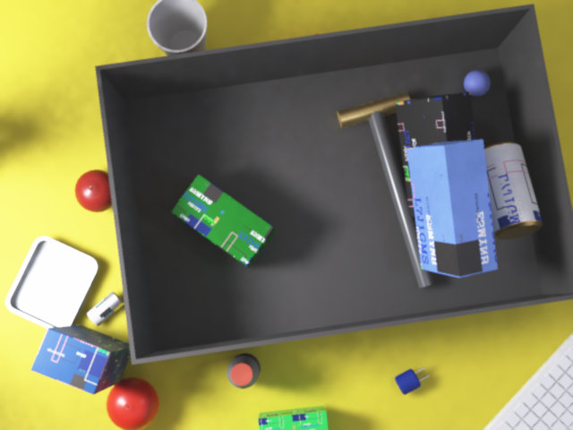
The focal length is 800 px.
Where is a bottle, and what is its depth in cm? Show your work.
Location: (243, 371)
Opposite edges: (233, 359), (256, 382)
Size in pixels = √((256 − 233)² + (382 − 359)²) = 33 px
Physical size ≈ 4.5 cm
Distance from the camera = focal length × physical size / size in pixels = 800 × 4.5 / 33 = 109.1 cm
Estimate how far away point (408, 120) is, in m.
1.15
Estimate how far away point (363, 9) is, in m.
1.26
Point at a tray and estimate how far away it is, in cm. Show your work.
Location: (53, 284)
Opposite edges: (35, 322), (71, 247)
Size in pixels = √((71 − 35)² + (322 − 247)²) = 83 px
Physical size ≈ 12.2 cm
Distance from the camera = focal length × physical size / size in pixels = 800 × 12.2 / 83 = 117.6 cm
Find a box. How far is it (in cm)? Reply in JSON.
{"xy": [81, 357], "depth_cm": 103.6}
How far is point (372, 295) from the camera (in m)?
1.20
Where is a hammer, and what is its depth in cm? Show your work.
Location: (390, 170)
Opposite edges: (372, 101), (423, 286)
Size in pixels = √((423 − 372)² + (286 − 101)²) = 192 px
Physical size ≈ 28.9 cm
Distance from the camera = focal length × physical size / size in pixels = 800 × 28.9 / 192 = 120.4 cm
